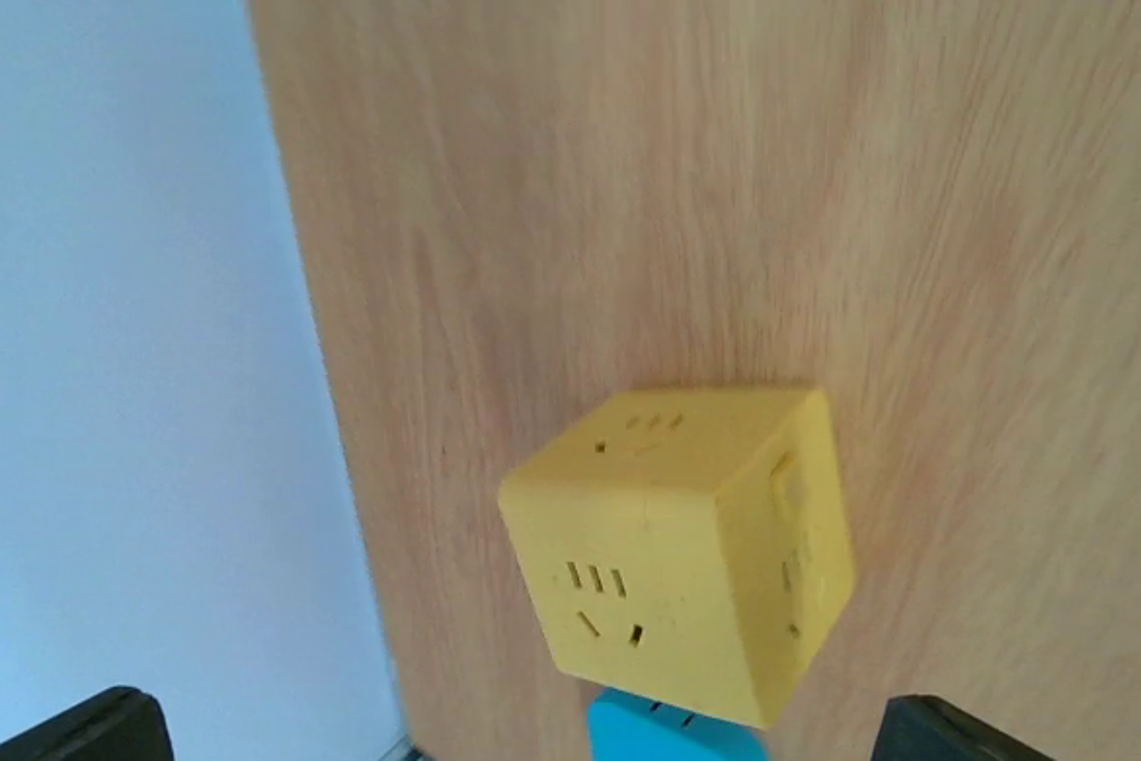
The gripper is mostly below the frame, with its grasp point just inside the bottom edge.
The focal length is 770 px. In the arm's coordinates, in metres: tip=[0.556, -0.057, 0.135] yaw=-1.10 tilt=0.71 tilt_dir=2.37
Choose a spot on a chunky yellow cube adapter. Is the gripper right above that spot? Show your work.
Chunky yellow cube adapter: pixel (677, 527)
Spot straight below the gripper: (875, 356)
Error right in the image ~ -0.013 m
Error up in the image ~ -0.017 m
Image right, in the arm's axes = (cos(yaw), sin(yaw)) = (cos(-1.10), sin(-1.10)) = (0.454, -0.891)
Image up, in the arm's axes = (-sin(yaw), cos(yaw)) = (0.891, 0.454)
Move = error right * image right + error up * image up = -0.013 * (0.454, -0.891) + (-0.017) * (0.891, 0.454) = (-0.021, 0.004) m
New position = tip + move = (0.556, -0.057) + (-0.021, 0.004) = (0.535, -0.053) m
Distance to move = sqrt((-0.021)**2 + 0.004**2) = 0.021 m
Lined up (within 0.02 m)? 0.021 >= 0.02, so no
